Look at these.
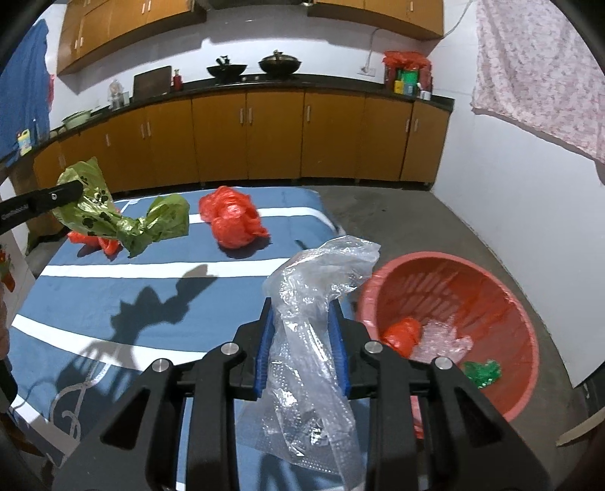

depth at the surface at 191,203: 41.9cm
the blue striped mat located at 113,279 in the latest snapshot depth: 24.7cm
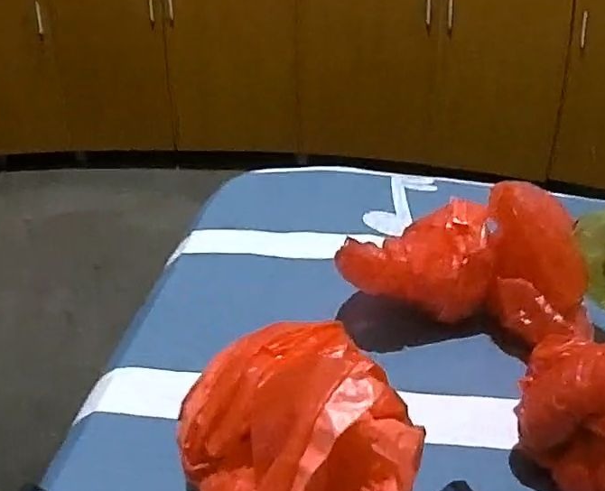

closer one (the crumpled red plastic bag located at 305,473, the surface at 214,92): the crumpled red plastic bag located at 305,473
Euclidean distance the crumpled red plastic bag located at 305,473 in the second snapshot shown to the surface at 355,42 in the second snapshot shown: 148.0cm
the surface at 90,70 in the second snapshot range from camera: 155.7cm
